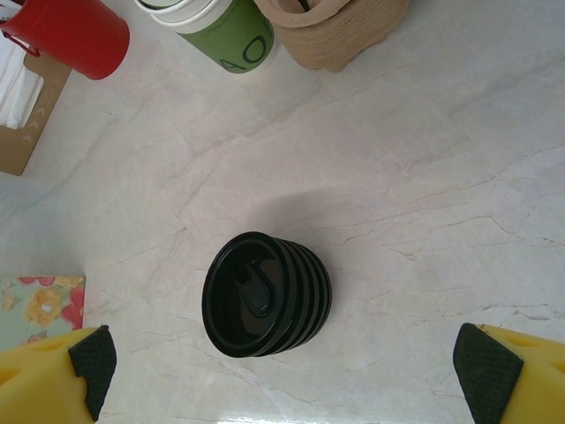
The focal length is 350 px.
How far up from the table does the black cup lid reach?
The black cup lid stands 81 mm high.

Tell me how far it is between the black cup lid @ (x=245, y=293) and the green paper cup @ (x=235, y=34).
The black cup lid @ (x=245, y=293) and the green paper cup @ (x=235, y=34) sit about 219 mm from each other.

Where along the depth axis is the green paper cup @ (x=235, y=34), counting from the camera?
From where the picture was taken, the green paper cup @ (x=235, y=34) is about 298 mm away.

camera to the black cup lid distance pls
The estimated depth of the black cup lid from the camera is 274 mm.

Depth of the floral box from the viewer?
Measured from the camera, the floral box is 367 mm away.

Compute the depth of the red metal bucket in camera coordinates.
The camera is separated from the red metal bucket by 404 mm.

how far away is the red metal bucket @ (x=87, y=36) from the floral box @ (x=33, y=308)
A straight line from the floral box @ (x=33, y=308) to the red metal bucket @ (x=87, y=36) would be 314 mm long.

